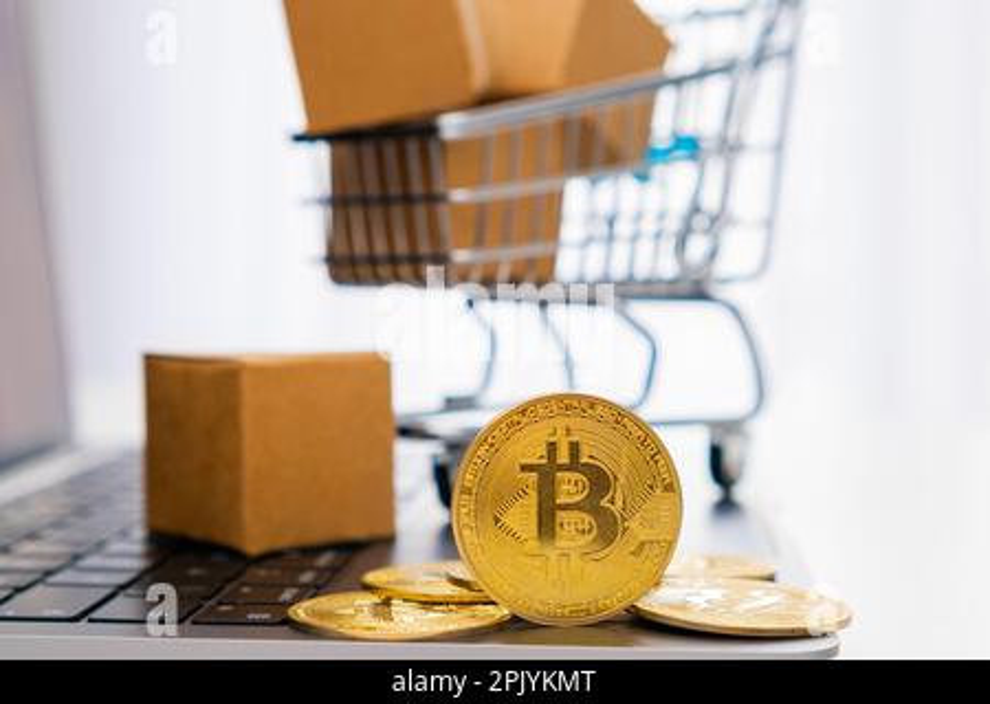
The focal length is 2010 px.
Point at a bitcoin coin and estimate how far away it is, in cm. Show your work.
Pixel: (566, 509)
Endpoints: (511, 610), (621, 408)
Apparent size = √((621 − 511)² + (610 − 408)²) = 230 px
Physical size ≈ 3.9 cm
Depth = focal length × physical size ÷ apparent size = 2010 × 3.9 ÷ 230 = 34.1 cm
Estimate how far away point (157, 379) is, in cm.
43.1
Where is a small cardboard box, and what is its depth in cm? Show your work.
Pixel: (269, 449)
Endpoints: (148, 445), (390, 454)
Apparent size = √((390 − 148)² + (454 − 445)²) = 242 px
Physical size ≈ 5.0 cm
Depth = focal length × physical size ÷ apparent size = 2010 × 5.0 ÷ 242 = 41.5 cm
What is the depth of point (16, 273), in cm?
61.7
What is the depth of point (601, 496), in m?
0.340
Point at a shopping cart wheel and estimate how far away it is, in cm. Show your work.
Pixel: (727, 458)
Endpoints: (727, 498), (729, 427)
Apparent size = √((729 − 727)² + (498 − 427)²) = 71 px
Physical size ≈ 1.7 cm
Depth = focal length × physical size ÷ apparent size = 2010 × 1.7 ÷ 71 = 48.1 cm
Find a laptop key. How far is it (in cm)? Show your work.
Pixel: (137, 610)
Endpoints: (86, 619), (199, 603)
Apparent size = √((199 − 86)² + (619 − 603)²) = 114 px
Physical size ≈ 2.0 cm
Depth = focal length × physical size ÷ apparent size = 2010 × 2.0 ÷ 114 = 35.3 cm
